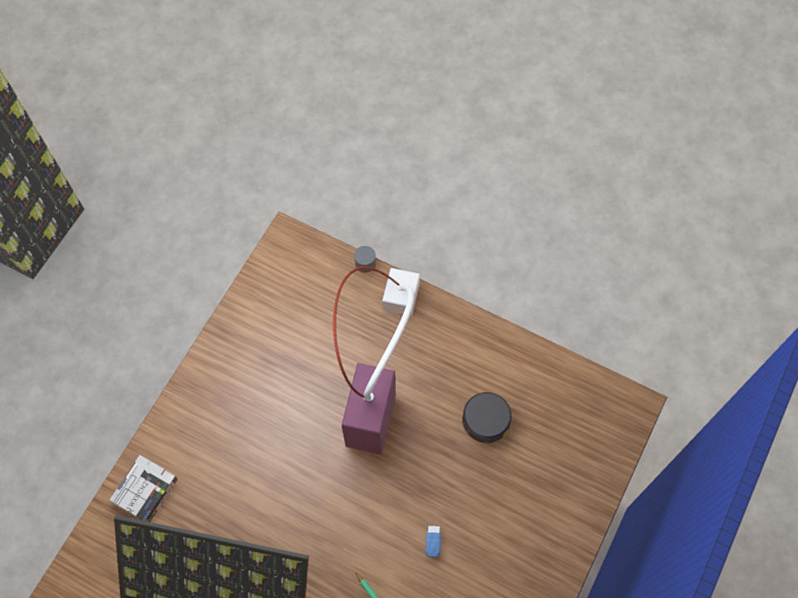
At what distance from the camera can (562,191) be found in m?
2.931

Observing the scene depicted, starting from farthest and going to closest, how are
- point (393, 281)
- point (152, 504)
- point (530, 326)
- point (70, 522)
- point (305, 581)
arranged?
point (530, 326) → point (70, 522) → point (393, 281) → point (152, 504) → point (305, 581)

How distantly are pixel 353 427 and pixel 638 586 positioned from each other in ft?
1.835

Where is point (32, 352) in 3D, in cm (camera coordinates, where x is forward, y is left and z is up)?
(274.9, 96.9, -14.2)

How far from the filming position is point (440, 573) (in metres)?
1.733

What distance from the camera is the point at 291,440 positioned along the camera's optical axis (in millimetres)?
1824

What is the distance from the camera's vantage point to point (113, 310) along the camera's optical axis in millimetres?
2795

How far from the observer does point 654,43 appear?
3.127m

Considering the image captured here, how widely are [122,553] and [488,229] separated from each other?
5.040ft

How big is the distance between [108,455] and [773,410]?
1.781 meters

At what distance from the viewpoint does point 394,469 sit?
70.97 inches

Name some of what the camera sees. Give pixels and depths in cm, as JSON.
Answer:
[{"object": "box", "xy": [144, 489], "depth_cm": 176.5}, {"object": "can", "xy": [486, 417], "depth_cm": 180.2}]

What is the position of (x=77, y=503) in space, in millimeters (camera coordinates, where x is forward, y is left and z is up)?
(2591, 799, -510)

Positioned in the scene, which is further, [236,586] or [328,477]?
[328,477]

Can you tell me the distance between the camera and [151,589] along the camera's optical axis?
5.519ft

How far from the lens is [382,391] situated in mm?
1715

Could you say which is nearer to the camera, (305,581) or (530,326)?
(305,581)

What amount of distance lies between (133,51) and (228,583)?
77.88 inches
